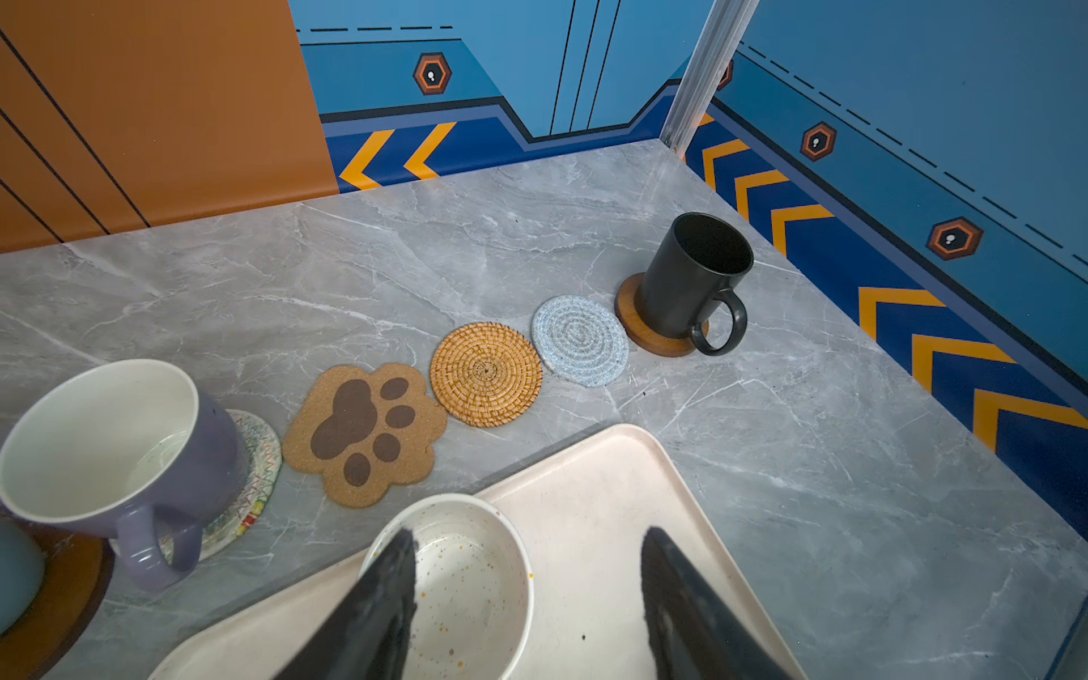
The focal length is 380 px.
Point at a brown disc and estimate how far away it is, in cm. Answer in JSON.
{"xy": [485, 364], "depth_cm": 37.2}
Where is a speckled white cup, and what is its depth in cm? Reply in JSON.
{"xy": [474, 584], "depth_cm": 27.2}
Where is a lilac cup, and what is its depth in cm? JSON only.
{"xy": [122, 459], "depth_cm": 26.4}
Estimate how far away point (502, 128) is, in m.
0.557
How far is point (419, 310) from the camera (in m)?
0.401
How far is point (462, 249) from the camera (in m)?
0.460
